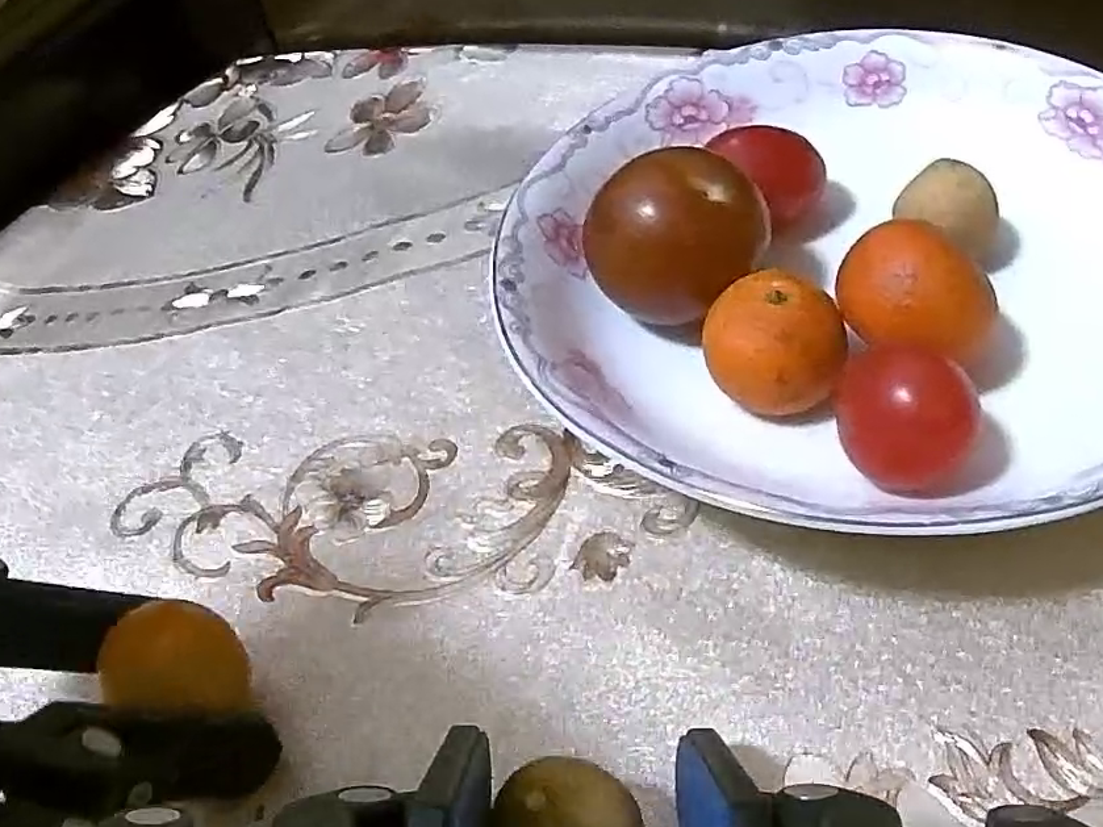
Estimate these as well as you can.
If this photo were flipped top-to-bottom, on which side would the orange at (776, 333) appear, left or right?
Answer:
right
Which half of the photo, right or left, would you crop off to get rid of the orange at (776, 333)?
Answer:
right
